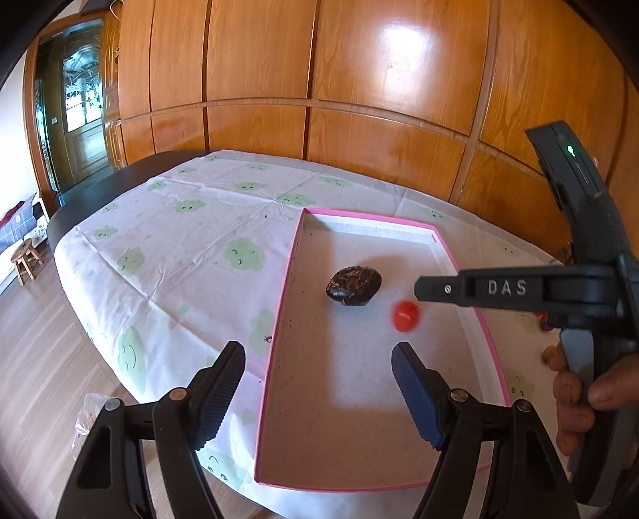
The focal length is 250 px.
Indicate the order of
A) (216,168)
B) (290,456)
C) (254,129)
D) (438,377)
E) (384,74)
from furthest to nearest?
1. (254,129)
2. (216,168)
3. (384,74)
4. (290,456)
5. (438,377)

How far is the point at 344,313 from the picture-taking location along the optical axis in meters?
0.227

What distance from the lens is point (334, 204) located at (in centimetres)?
39.1

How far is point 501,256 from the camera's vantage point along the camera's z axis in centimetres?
35.1

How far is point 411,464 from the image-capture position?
0.423 feet

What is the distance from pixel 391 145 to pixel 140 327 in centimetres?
56.3

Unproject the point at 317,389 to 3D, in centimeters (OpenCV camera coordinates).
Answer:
(0.0, 8.3, 17.2)

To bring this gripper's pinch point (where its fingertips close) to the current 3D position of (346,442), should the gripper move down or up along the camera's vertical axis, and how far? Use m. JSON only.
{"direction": "down", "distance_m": 0.079}

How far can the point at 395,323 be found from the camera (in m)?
0.206

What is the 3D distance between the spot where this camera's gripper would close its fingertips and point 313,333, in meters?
0.079

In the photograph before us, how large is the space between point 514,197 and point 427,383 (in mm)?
564

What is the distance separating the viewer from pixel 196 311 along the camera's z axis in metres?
0.215

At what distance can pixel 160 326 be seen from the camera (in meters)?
0.197

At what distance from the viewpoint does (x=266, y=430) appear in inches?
5.64

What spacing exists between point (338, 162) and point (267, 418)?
0.567 m

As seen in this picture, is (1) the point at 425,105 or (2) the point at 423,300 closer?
(2) the point at 423,300

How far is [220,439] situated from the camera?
0.141 m

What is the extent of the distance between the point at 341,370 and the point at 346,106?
0.547 metres

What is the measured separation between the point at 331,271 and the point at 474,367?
0.182 meters

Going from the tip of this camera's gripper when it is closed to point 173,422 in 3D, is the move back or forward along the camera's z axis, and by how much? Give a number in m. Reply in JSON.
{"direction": "back", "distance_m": 0.076}

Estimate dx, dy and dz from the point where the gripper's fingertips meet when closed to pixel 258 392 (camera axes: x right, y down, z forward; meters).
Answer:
(-0.044, 0.051, 0.036)

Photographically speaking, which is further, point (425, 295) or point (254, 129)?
point (254, 129)

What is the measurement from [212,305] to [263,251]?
0.319 feet

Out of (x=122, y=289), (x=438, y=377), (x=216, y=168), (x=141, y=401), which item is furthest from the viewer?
(x=216, y=168)

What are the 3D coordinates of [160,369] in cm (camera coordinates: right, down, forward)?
(-13.5, 7.8, 16.9)

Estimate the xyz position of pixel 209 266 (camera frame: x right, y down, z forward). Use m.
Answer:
(-0.124, -0.013, 0.263)

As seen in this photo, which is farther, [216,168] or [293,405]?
[216,168]
